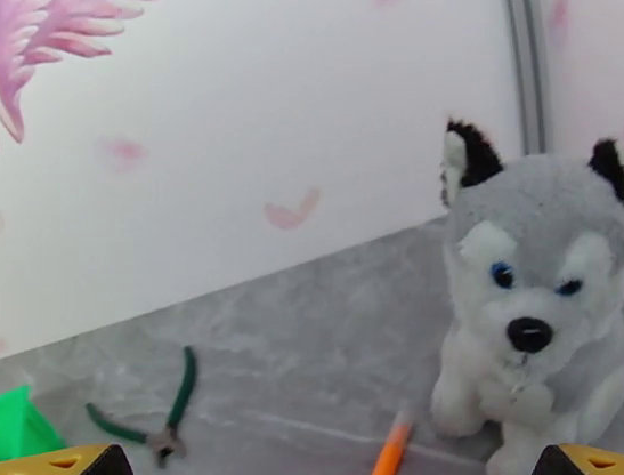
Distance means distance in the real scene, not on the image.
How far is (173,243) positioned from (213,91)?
184 millimetres

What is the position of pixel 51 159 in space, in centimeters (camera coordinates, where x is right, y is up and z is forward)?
(-29.4, 8.8, 47.9)

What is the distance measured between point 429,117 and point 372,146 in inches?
2.93

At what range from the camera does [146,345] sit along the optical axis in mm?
531

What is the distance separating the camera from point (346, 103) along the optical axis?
19.86 inches

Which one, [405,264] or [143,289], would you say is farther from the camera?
[143,289]

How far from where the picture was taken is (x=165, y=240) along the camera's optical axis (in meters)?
0.547

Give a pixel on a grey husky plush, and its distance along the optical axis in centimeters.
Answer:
[533,313], 20.2 centimeters

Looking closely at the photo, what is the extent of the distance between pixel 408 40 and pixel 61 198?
1.406ft

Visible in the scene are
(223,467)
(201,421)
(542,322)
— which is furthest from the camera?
(201,421)

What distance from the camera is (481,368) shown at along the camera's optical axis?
26.6cm

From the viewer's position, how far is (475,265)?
0.730ft

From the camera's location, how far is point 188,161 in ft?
1.666

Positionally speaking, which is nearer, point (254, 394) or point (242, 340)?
point (254, 394)

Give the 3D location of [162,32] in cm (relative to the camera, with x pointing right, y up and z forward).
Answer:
(-15.3, 20.7, 43.9)

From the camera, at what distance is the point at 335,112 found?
50.8 centimetres

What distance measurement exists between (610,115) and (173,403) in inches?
20.31

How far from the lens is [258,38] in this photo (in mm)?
458
